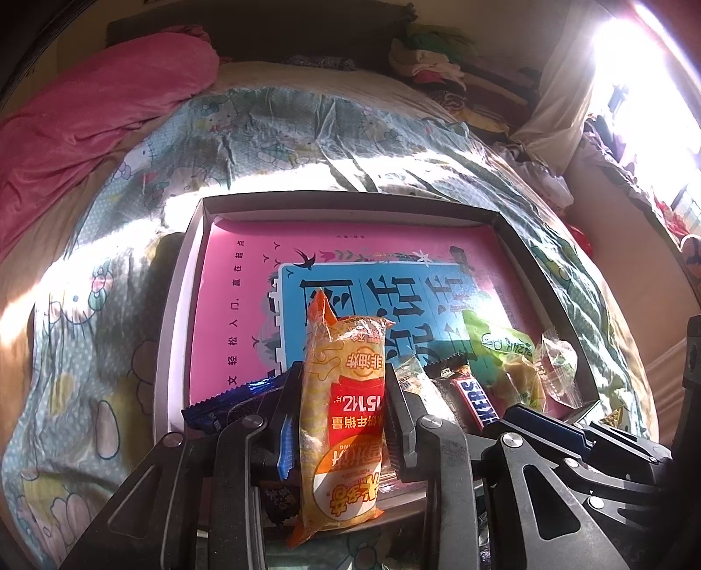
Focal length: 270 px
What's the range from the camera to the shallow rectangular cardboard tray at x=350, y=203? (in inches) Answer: 9.0 inches
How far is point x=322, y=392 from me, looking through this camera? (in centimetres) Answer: 8.8 centimetres
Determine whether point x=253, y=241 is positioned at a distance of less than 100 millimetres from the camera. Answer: no
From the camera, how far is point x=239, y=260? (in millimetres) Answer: 193 millimetres
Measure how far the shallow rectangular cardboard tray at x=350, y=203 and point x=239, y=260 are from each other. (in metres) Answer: 0.108 metres
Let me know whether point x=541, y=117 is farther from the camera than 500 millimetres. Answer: yes
